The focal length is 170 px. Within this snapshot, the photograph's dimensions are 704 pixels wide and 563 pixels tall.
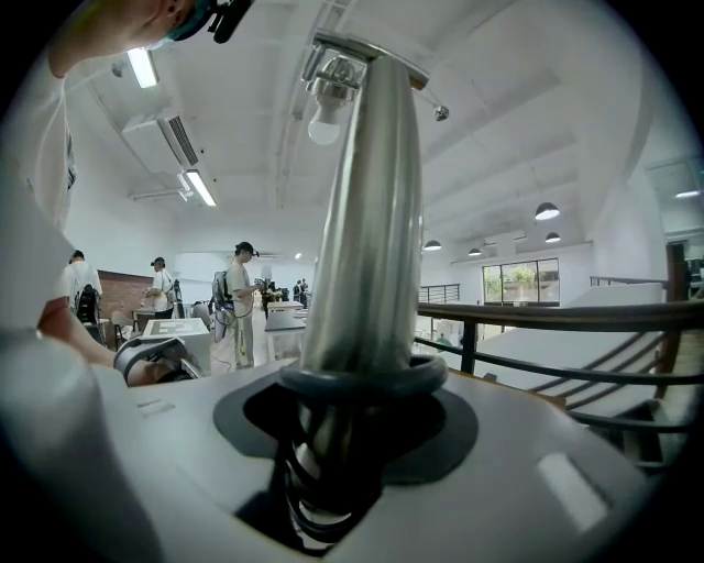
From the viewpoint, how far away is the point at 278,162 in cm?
257.4

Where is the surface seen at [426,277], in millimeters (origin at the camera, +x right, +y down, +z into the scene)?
(3008, -8, 6144)

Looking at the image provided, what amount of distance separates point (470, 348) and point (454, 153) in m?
3.90

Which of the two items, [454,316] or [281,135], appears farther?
[281,135]

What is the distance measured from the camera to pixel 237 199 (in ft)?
12.06

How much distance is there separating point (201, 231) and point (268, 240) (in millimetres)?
1924

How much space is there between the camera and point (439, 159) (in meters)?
2.92

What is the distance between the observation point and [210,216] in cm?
361.1

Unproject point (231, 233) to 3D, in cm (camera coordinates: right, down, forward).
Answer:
(-325.1, -122.3, 395.3)

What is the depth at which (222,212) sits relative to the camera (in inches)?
148.06

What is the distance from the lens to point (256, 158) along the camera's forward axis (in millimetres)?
2523

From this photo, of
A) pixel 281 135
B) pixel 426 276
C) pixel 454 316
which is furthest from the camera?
pixel 426 276

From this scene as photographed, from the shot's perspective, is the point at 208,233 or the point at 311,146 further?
the point at 208,233

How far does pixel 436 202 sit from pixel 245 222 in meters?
5.66

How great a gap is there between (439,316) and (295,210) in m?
4.94

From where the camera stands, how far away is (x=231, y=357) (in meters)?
2.39

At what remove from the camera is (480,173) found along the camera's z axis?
3023 mm
